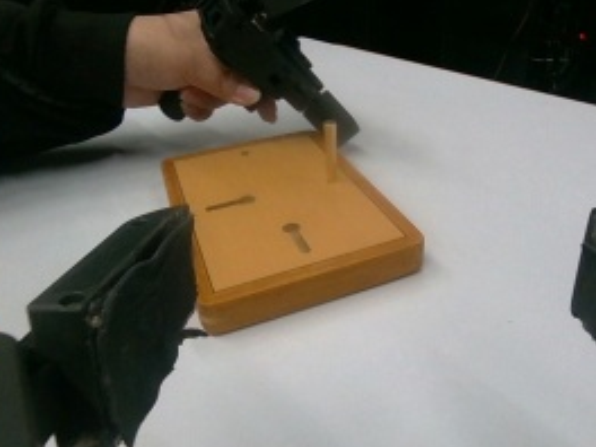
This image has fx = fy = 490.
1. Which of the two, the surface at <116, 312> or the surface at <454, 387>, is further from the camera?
The surface at <454, 387>
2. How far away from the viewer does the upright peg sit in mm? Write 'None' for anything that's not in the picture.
332 mm
